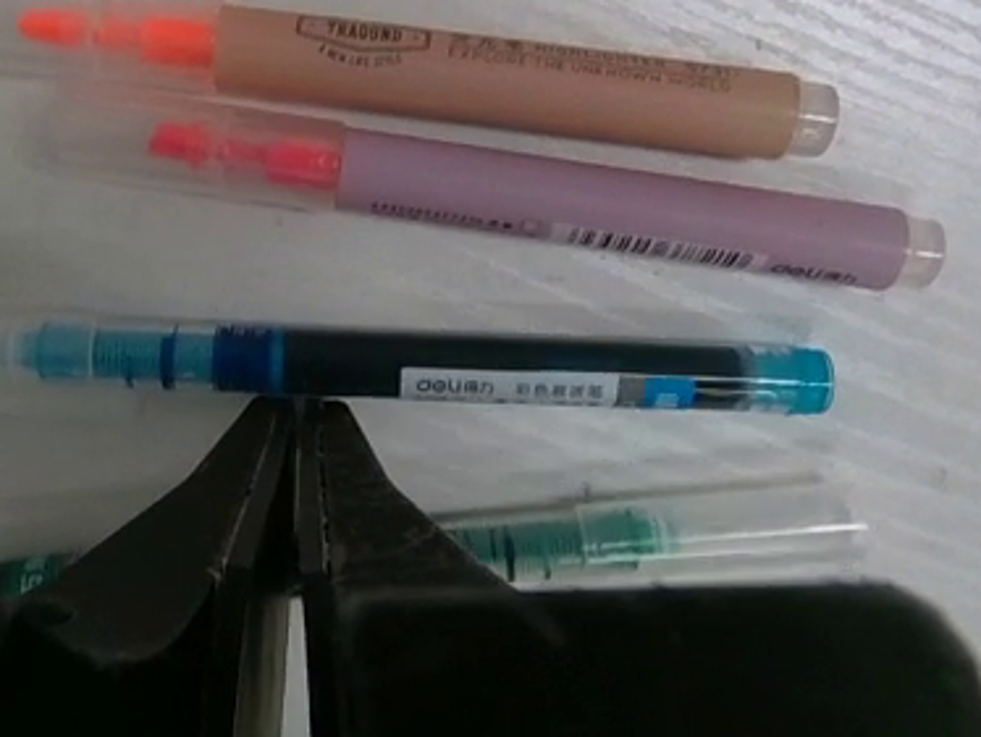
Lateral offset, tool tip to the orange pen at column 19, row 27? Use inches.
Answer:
I need to move sideways to line up with the orange pen at column 19, row 27, and the move is 1.4 inches left.
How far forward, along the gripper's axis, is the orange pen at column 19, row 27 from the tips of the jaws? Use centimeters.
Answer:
Looking down the gripper's axis, the fingertips are behind the orange pen at column 19, row 27 by 3.2 centimeters.
